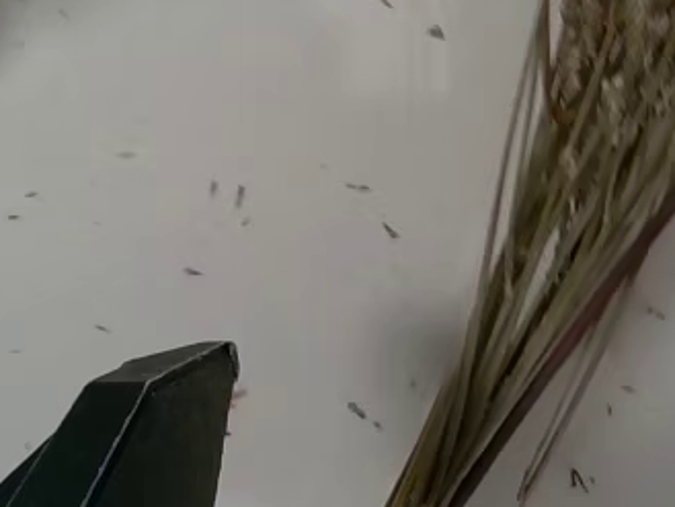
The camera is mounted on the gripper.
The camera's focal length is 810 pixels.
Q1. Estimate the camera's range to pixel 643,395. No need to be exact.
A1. 0.13m.

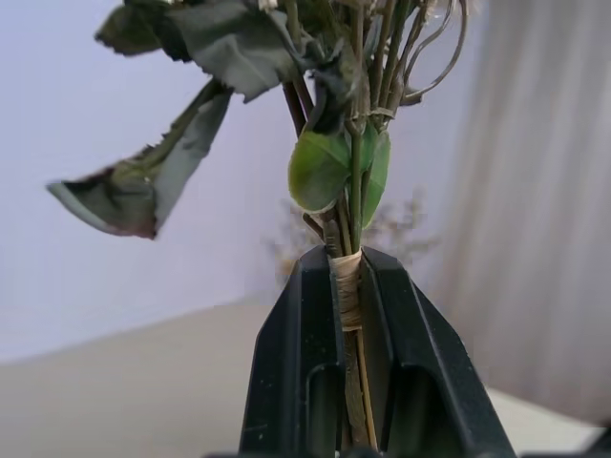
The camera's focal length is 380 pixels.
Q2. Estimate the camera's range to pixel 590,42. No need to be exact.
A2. 0.99m.

